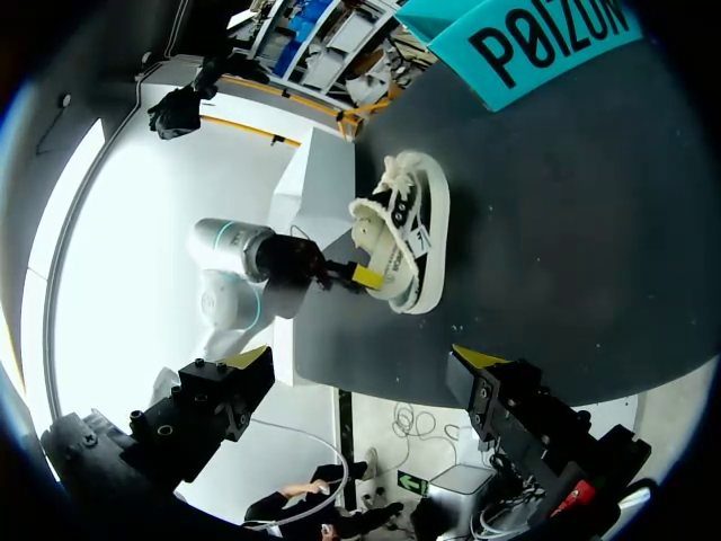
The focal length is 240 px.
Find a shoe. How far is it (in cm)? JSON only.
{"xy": [401, 222], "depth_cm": 29.7}
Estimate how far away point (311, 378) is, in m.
0.63
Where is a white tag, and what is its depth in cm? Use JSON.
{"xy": [419, 241], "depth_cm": 30.3}
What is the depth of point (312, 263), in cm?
31.9
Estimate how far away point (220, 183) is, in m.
1.51
